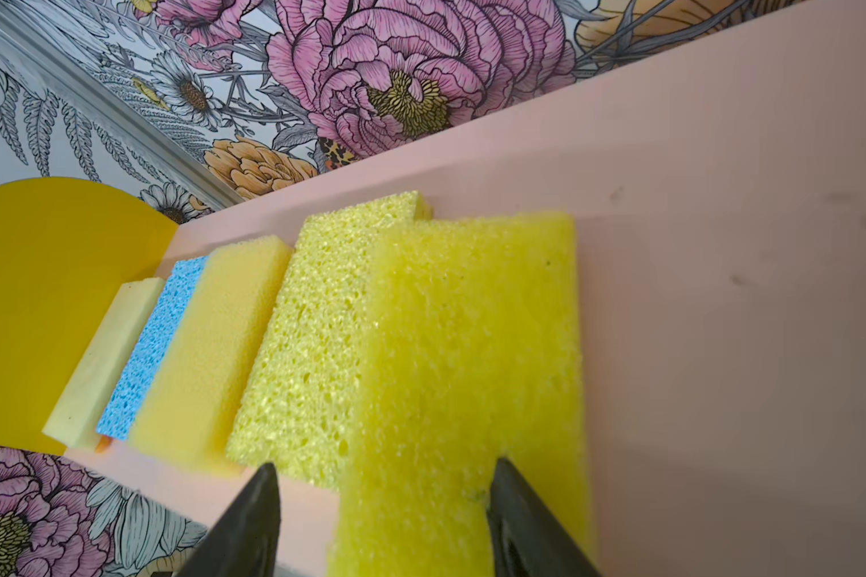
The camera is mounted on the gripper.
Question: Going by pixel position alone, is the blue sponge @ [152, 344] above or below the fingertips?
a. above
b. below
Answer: a

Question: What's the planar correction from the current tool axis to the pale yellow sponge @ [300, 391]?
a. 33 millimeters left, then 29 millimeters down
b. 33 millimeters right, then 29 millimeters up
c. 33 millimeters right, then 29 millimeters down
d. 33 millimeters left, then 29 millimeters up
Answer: a

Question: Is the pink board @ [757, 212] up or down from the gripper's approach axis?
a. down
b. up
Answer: b

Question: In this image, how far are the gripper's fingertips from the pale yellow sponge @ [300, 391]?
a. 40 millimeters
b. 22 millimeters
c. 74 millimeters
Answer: c

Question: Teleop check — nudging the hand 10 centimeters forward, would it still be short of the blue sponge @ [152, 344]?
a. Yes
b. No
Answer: a

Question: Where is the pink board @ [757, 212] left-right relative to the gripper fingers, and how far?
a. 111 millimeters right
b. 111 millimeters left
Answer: a

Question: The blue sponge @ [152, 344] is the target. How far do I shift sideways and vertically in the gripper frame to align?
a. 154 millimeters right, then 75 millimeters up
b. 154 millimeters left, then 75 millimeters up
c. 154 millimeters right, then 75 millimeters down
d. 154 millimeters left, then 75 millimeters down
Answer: d

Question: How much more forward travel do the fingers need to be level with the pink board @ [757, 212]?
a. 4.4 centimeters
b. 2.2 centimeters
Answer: a

